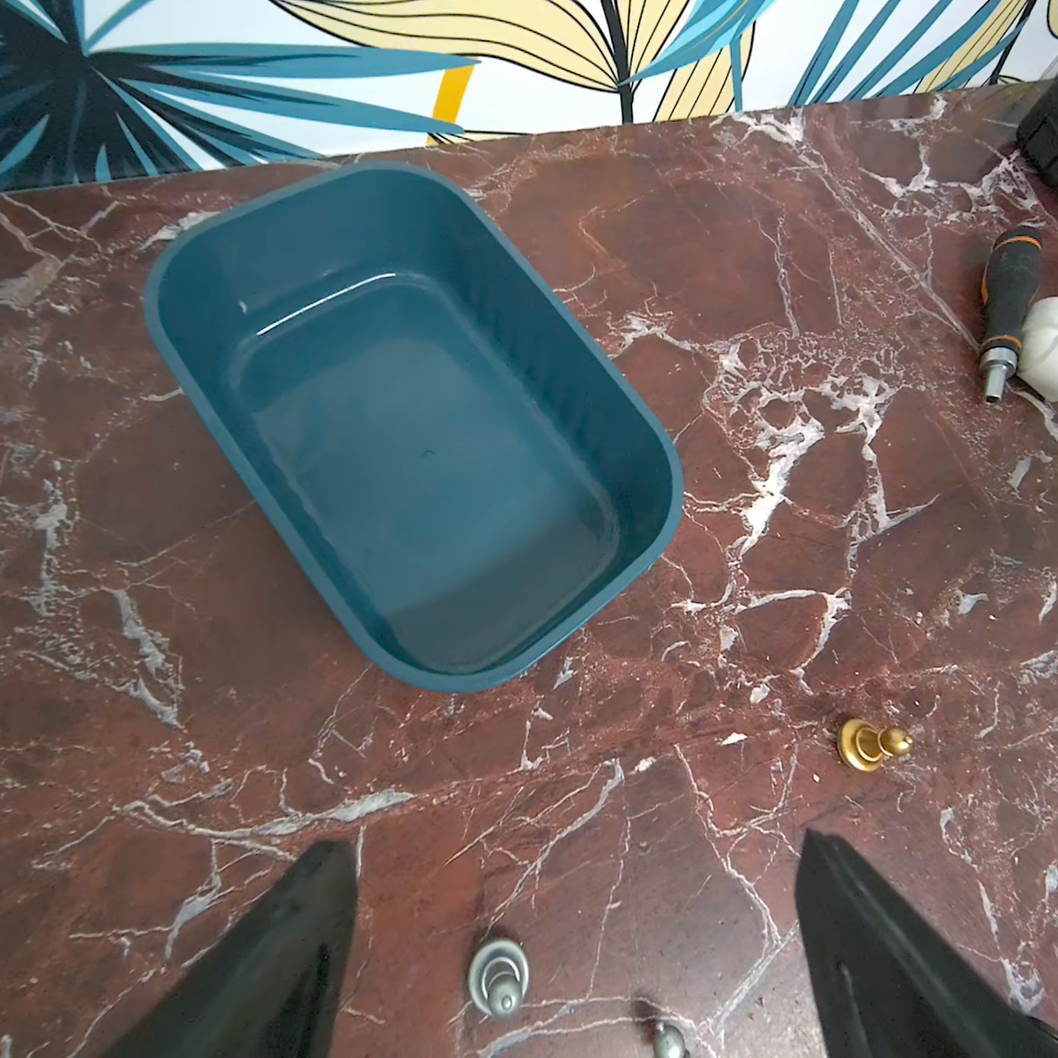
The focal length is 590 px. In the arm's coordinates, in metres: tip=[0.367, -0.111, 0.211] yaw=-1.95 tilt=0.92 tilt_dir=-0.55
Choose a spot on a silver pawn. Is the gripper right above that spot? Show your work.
Silver pawn: pixel (500, 975)
Spot straight below the gripper: (483, 834)
Gap right in the picture ≈ 0.009 m
Gap up in the picture ≈ -0.050 m
Picture right, in the arm's axes = (cos(yaw), sin(yaw)) = (cos(-1.95), sin(-1.95)) = (-0.370, -0.929)
Picture up, in the arm's axes = (-sin(yaw), cos(yaw)) = (0.929, -0.370)
Move = gap right × picture right + gap up × picture up = 0.009 × (-0.370, -0.929) + (-0.050) × (0.929, -0.370) = (-0.050, 0.010) m
New position = tip + move = (0.367, -0.111) + (-0.050, 0.010) = (0.317, -0.101) m
Length of the move = √((-0.050)² + 0.010²) = 0.051 m
Lined up (within 0.02 m)? 0.051 ≥ 0.02, so no
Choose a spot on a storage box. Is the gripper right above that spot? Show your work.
Storage box: pixel (539, 302)
Spot straight below the gripper: (483, 834)
Gap right in the picture ≈ 0.008 m
Gap up in the picture ≈ 0.231 m
Picture right, in the arm's axes = (cos(yaw), sin(yaw)) = (cos(-1.95), sin(-1.95)) = (-0.370, -0.929)
Picture up, in the arm's axes = (-sin(yaw), cos(yaw)) = (0.929, -0.370)
Move = gap right × picture right + gap up × picture up = 0.008 × (-0.370, -0.929) + 0.231 × (0.929, -0.370) = (0.212, -0.093) m
New position = tip + move = (0.367, -0.111) + (0.212, -0.093) = (0.579, -0.204) m
Length of the move = √(0.212² + (-0.093)²) = 0.232 m
Lined up (within 0.02 m)? 0.232 ≥ 0.02, so no
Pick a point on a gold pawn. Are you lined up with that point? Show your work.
Gold pawn: pixel (871, 741)
Spot straight below the gripper: (483, 834)
Gap right in the picture ≈ 0.195 m
Gap up in the picture ≈ 0.039 m
Picture right, in the arm's axes = (cos(yaw), sin(yaw)) = (cos(-1.95), sin(-1.95)) = (-0.370, -0.929)
Picture up, in the arm's axes = (-sin(yaw), cos(yaw)) = (0.929, -0.370)
Move = gap right × picture right + gap up × picture up = 0.195 × (-0.370, -0.929) + 0.039 × (0.929, -0.370) = (-0.036, -0.196) m
New position = tip + move = (0.367, -0.111) + (-0.036, -0.196) = (0.331, -0.307) m
Length of the move = √((-0.036)² + (-0.196)²) = 0.199 m
Lined up (within 0.02 m)? 0.199 ≥ 0.02, so no
